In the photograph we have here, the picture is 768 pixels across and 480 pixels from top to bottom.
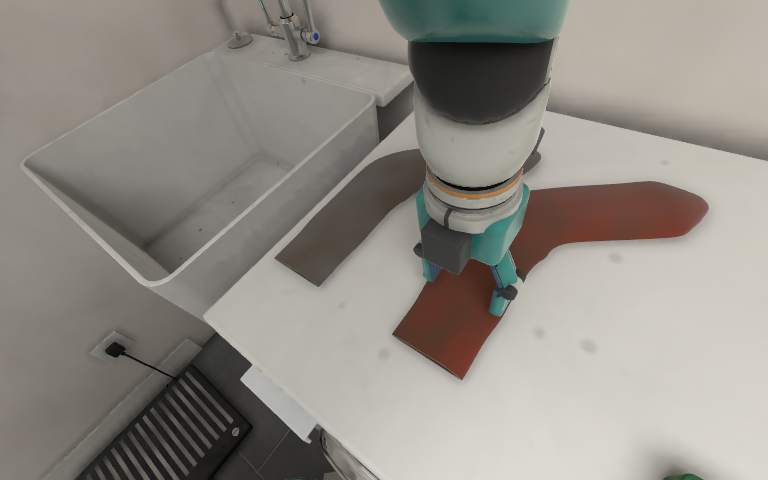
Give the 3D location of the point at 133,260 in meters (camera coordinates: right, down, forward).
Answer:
(-0.399, 0.033, 0.553)

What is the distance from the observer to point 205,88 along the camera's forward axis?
0.914 m

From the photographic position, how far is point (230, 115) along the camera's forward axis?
3.259 ft

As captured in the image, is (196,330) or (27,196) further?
(196,330)

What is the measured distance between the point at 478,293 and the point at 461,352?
0.068 metres

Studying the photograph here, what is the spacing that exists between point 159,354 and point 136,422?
23.0 cm

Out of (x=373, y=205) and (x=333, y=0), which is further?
(x=333, y=0)

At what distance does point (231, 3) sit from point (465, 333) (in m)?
1.006

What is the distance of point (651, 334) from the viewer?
1.082 ft

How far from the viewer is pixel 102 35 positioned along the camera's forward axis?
75.8 cm

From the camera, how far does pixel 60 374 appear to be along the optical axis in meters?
0.971

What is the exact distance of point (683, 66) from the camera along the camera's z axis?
0.443m

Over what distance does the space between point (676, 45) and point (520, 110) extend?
0.426m

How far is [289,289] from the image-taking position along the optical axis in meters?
0.423

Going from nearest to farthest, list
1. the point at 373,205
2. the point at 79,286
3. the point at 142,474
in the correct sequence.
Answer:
the point at 373,205 < the point at 79,286 < the point at 142,474

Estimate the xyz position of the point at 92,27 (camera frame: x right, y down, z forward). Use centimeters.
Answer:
(-62.1, -45.3, 74.0)

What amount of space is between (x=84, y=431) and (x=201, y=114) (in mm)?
1060

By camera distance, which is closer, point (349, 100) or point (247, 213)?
point (247, 213)

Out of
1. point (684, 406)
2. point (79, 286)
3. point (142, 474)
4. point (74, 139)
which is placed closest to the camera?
point (684, 406)

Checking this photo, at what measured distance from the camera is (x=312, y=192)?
60.1 cm

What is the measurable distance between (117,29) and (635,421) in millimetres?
1124

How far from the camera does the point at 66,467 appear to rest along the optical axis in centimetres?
108.5

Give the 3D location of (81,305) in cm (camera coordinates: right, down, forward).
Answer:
(-82.1, 17.8, 94.3)
